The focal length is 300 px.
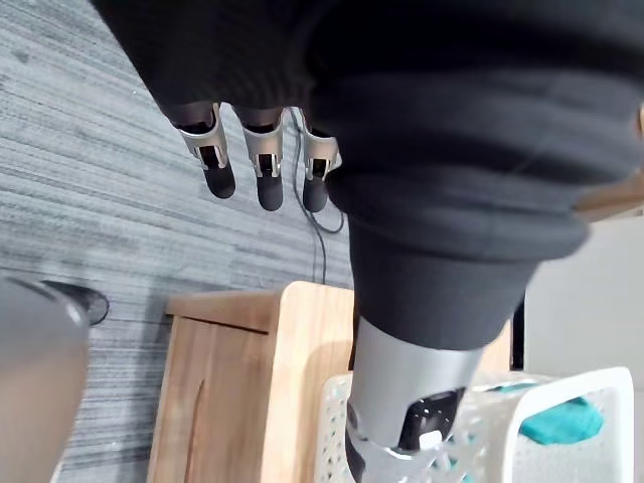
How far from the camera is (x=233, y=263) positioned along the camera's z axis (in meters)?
0.645

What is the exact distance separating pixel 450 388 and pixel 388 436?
2.2 cm

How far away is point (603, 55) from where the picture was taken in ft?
0.136

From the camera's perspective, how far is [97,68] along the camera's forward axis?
53.1cm

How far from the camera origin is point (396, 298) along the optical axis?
0.063 meters

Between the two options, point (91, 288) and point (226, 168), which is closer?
point (226, 168)

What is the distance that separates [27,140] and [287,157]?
0.467 metres

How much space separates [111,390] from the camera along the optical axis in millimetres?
506

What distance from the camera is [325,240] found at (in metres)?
0.803

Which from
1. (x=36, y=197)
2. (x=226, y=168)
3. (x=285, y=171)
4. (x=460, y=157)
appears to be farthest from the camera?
(x=285, y=171)

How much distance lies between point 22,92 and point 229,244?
15.78 inches

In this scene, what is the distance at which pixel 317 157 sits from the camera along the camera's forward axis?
0.148 m

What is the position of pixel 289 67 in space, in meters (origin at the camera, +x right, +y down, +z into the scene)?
(-0.009, -0.039, 0.064)

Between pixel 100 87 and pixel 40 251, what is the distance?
29.9 cm

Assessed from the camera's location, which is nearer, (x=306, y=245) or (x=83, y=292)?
(x=83, y=292)

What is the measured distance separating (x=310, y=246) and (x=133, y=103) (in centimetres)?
46.0

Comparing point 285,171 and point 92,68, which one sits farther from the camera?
point 285,171

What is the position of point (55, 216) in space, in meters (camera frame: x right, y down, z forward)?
(-0.437, -0.054, 0.483)

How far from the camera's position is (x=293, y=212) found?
750mm

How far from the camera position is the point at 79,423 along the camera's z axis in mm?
479

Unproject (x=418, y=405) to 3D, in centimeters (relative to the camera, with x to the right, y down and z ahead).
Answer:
(2.0, 3.6, 7.0)

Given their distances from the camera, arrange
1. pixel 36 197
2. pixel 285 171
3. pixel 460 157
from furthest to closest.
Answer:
1. pixel 285 171
2. pixel 36 197
3. pixel 460 157

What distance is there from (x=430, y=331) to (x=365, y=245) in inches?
0.88
